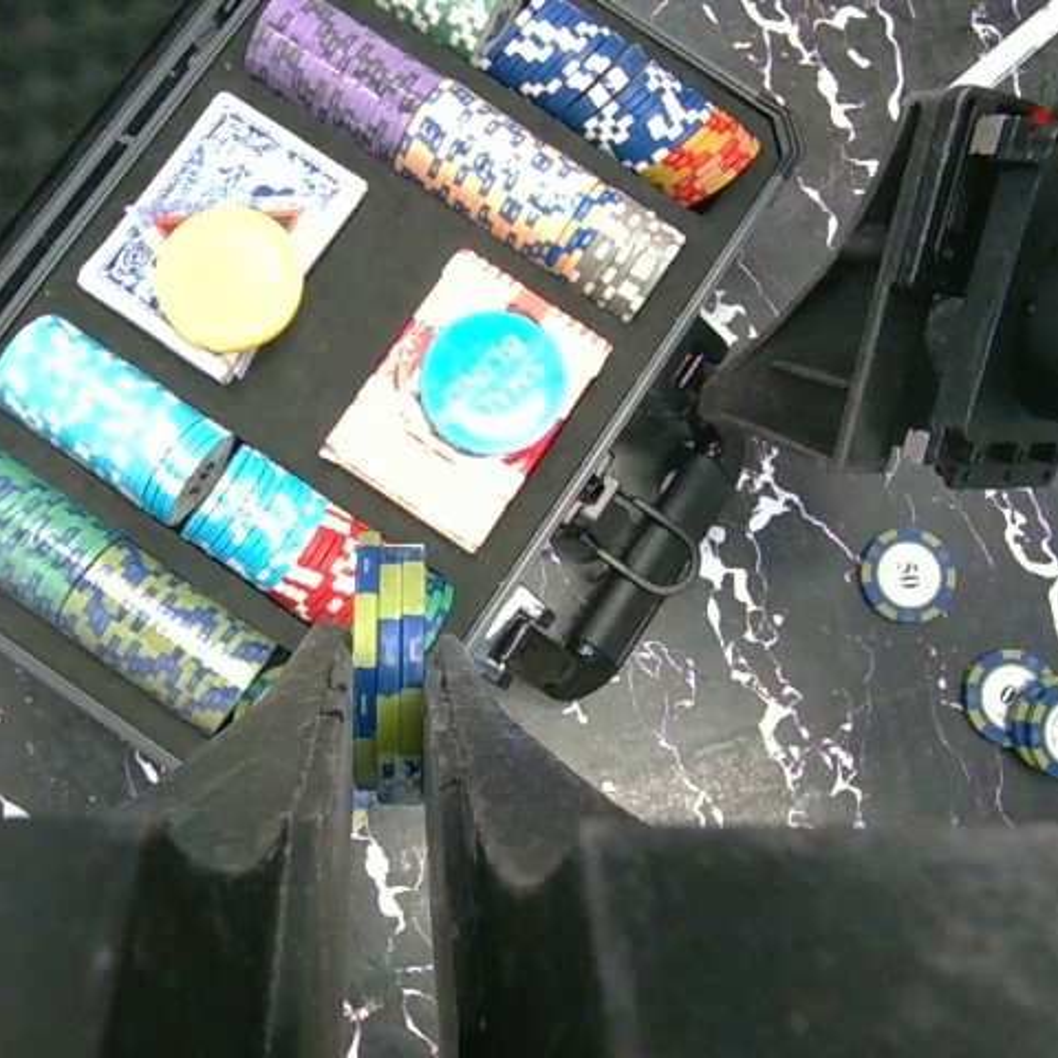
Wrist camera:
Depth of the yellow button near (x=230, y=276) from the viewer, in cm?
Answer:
32.9 centimetres or so.
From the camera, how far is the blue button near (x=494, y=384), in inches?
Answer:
It's about 12.7 inches away.
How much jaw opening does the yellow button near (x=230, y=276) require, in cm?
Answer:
My estimate is 4.9 centimetres.
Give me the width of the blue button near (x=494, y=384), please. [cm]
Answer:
About 4.9 centimetres.
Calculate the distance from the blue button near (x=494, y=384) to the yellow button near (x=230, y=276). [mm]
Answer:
Around 99 millimetres, point to point.
